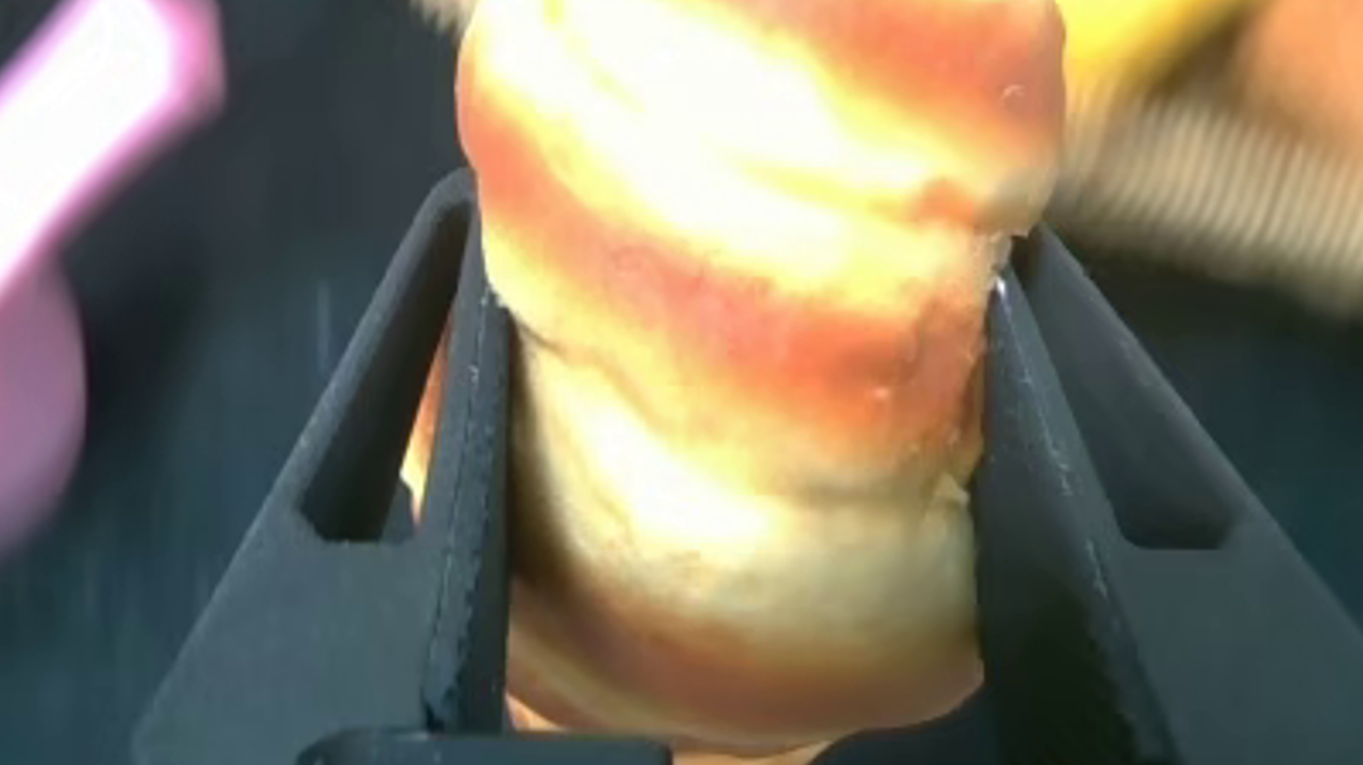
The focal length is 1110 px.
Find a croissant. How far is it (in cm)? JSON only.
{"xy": [763, 59], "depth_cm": 8.3}
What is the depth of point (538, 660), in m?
0.10
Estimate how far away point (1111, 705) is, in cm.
6.8
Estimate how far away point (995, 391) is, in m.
0.09
